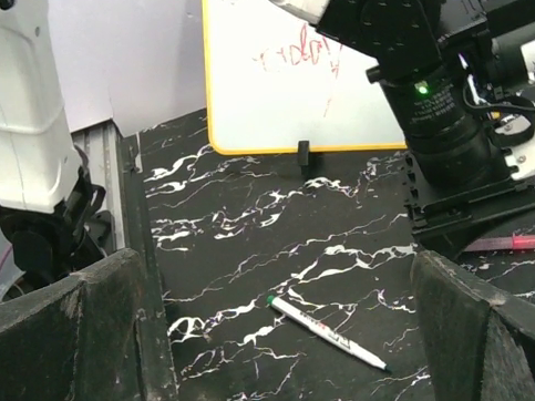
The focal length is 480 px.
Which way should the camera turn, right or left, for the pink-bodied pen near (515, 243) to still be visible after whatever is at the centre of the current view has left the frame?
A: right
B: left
A
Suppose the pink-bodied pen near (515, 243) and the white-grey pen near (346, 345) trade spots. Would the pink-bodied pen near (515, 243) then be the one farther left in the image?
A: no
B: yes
B
